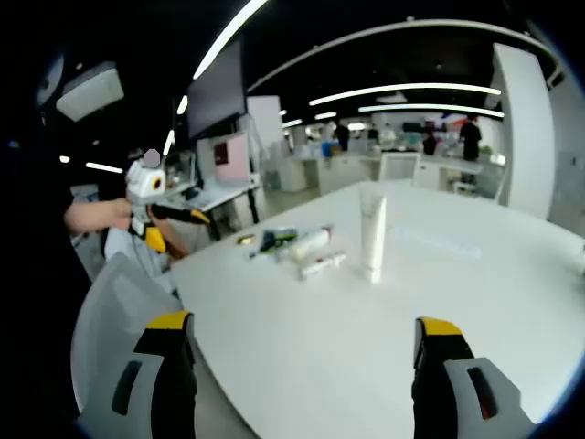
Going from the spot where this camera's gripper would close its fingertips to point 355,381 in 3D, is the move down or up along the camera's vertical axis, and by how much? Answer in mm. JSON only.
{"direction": "down", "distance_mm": 150}

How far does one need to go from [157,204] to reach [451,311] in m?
0.610

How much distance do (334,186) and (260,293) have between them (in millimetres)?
2881

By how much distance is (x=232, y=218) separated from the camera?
2235mm

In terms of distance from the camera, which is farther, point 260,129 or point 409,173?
point 260,129

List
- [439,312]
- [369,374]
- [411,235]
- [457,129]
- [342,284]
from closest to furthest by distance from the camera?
[369,374]
[439,312]
[342,284]
[411,235]
[457,129]

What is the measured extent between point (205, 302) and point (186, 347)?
37.2cm

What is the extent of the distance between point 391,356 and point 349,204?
2.238 ft

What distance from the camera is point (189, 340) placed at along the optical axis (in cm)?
7.3

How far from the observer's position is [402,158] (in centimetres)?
161.0

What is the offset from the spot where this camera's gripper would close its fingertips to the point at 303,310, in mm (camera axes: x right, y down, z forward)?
(-12, 95, 208)

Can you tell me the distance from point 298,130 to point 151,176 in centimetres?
549.4

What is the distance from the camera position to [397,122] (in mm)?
4224

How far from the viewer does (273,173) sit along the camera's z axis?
4272 millimetres

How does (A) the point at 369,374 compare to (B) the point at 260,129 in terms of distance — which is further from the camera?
(B) the point at 260,129

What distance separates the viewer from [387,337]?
0.825ft

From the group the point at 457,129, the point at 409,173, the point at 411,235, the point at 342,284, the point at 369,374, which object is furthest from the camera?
the point at 457,129

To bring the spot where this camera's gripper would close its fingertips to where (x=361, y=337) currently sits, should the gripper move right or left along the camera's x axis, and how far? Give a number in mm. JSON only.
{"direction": "right", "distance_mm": 79}

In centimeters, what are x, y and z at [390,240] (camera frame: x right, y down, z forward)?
(24.7, 3.3, 51.7)

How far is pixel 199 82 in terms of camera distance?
683 millimetres

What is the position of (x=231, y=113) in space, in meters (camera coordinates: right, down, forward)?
(-0.273, -0.433, 0.604)

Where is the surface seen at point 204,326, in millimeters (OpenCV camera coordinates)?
(-196, 193, 309)

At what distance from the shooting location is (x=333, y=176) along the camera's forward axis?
3.015 meters

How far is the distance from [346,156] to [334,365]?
9.365ft

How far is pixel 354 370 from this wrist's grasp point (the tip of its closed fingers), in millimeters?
175

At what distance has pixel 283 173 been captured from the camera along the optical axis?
4.074 metres
